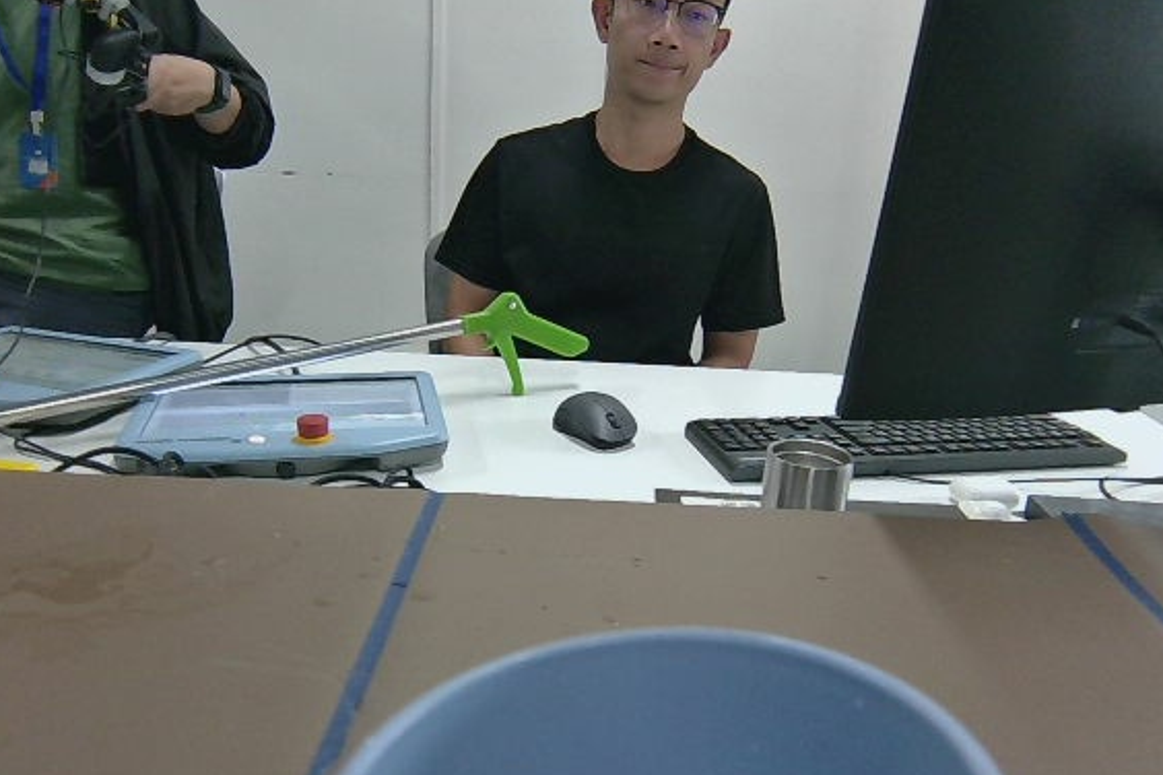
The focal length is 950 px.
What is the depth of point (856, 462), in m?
0.931
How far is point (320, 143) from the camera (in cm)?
235.2
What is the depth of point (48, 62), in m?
1.478
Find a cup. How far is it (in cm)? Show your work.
Location: (809, 470)
Endpoints: (763, 475), (850, 475)
Span in pixels = 850 - 763 = 87 px
Actual span: about 5.6 cm
Distance = focal length * actual span / span in pixels = 950 * 5.6 / 87 = 61.1 cm
